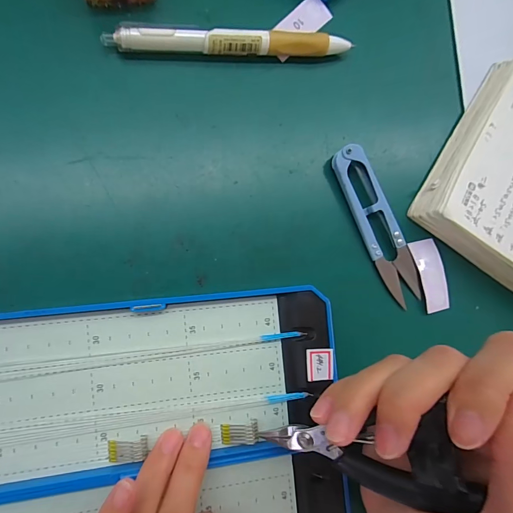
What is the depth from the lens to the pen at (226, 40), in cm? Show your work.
Edge pixels: (100, 39), (352, 47)
Actual size parallel to the image plane ≈ 14.4 cm
Size in the image = √((352 − 100)² + (47 − 39)²) = 252 px
Focal length ≈ 330 px
Depth = focal length × actual size ÷ size in the image = 330 × 14.4 ÷ 252 = 18.9 cm
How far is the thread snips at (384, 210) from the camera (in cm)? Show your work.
Edge pixels: (337, 151), (406, 309)
Actual size parallel to the image plane ≈ 10.5 cm
Size in the image = √((406 − 337)² + (309 − 151)²) = 172 px
Depth = focal length × actual size ÷ size in the image = 330 × 10.5 ÷ 172 = 20.1 cm
